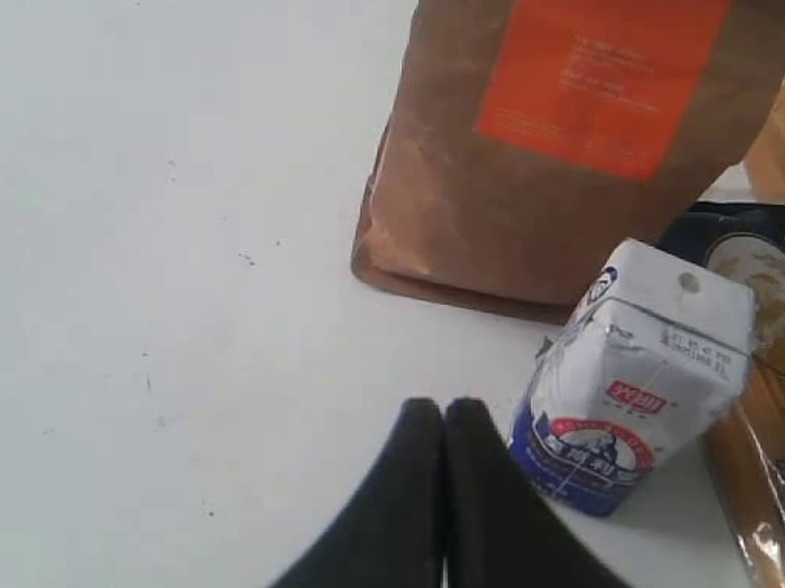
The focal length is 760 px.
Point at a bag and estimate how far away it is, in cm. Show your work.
Location: (597, 62)
Edges: (403, 69), (739, 161)
Span in the image = √((739 − 403)² + (161 − 69)²) = 348 px
Actual span ≈ 12.1 cm
Depth = focal length × actual span ÷ span in the image = 760 × 12.1 ÷ 348 = 26.4 cm
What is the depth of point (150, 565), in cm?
23.8
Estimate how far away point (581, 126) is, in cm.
25.8
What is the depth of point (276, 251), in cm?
32.7
